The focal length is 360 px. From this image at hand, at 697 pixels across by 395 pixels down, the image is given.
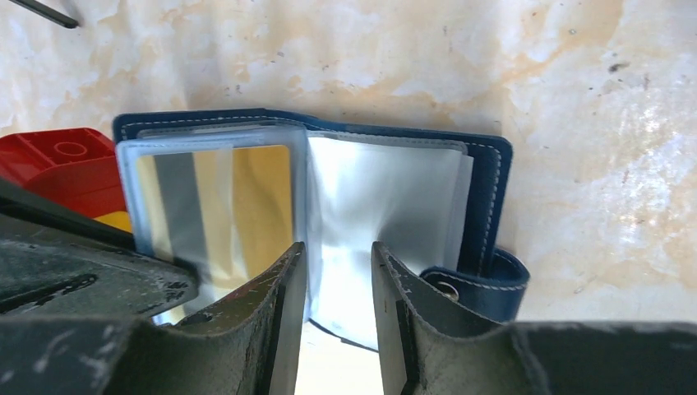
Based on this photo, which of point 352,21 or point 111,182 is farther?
point 111,182

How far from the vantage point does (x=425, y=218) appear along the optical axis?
13.0 cm

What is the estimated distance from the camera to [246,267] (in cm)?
14.6

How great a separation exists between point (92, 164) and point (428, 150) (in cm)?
16.6

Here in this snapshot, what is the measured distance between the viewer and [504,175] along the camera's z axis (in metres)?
0.12

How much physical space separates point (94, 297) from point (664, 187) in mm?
191

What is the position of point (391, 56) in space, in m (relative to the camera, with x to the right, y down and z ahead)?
(0.016, -0.054, 0.133)

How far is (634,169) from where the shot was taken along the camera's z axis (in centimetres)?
11.1

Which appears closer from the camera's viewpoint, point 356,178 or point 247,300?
point 247,300

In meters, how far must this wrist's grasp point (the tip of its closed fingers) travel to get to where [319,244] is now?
0.01

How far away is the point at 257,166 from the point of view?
13.6cm

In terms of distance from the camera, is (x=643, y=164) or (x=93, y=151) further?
(x=93, y=151)

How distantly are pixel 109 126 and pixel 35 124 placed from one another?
0.264ft

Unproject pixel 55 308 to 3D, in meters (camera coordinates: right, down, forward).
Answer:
(-0.097, 0.036, 0.116)

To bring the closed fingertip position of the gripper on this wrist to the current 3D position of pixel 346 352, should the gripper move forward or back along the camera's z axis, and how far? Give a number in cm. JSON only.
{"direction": "forward", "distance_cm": 3.3}

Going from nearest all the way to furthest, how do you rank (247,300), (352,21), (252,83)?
1. (247,300)
2. (352,21)
3. (252,83)

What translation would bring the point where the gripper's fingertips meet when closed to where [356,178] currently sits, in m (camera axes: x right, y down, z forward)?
(0.007, -0.029, -0.010)

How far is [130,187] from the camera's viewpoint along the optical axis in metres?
0.12

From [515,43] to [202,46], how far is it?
136 mm

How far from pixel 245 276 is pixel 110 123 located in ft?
0.46

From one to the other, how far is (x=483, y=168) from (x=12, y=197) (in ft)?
0.52

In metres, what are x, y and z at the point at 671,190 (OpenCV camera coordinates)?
(0.100, -0.003, 0.109)

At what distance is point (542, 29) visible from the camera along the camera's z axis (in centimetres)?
11.1

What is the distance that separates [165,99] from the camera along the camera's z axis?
186mm

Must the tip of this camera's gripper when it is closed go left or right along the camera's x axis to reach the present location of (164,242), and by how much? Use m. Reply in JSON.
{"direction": "left", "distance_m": 0.066}

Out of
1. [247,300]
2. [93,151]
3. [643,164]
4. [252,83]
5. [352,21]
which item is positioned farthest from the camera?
[93,151]

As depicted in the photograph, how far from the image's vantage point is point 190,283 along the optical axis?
5.48 inches
